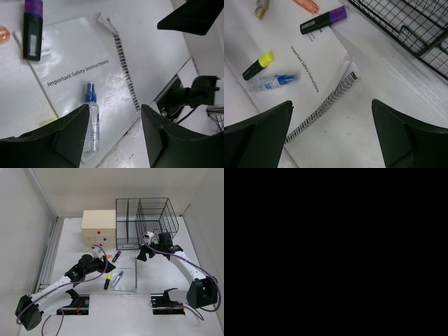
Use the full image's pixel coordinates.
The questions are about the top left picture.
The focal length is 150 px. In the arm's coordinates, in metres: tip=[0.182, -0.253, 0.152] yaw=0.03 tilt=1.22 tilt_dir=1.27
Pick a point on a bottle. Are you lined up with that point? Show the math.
Bottle: at (91, 126)
Going straight down, the gripper lands at: (62, 113)
Offset right in the image ~ 0.042 m
Offset up in the image ~ -0.023 m
Image right, in the arm's axes = (cos(yaw), sin(yaw)) = (cos(0.03), sin(0.03)) = (1.000, 0.030)
Image up, in the arm's axes = (-sin(yaw), cos(yaw)) = (-0.030, 1.000)
Move = offset right * image right + offset up * image up = 0.042 * (1.000, 0.030) + (-0.023) * (-0.030, 1.000) = (0.043, -0.022) m
Goal = tip + move = (0.182, -0.253) + (0.043, -0.022) = (0.225, -0.275) m
Length of the move = sqrt(0.043**2 + (-0.022)**2) = 0.048 m
Lined up (within 0.02 m)? 0.048 >= 0.02, so no
